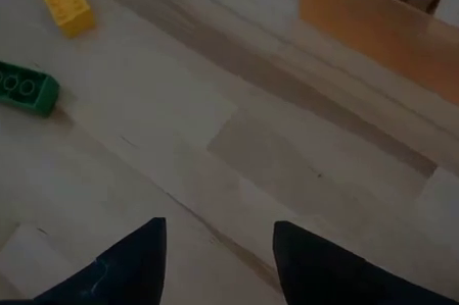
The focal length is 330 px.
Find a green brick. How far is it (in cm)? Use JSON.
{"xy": [15, 88], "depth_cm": 27.1}
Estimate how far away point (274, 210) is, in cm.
25.5
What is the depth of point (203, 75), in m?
0.283
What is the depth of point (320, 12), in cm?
26.3
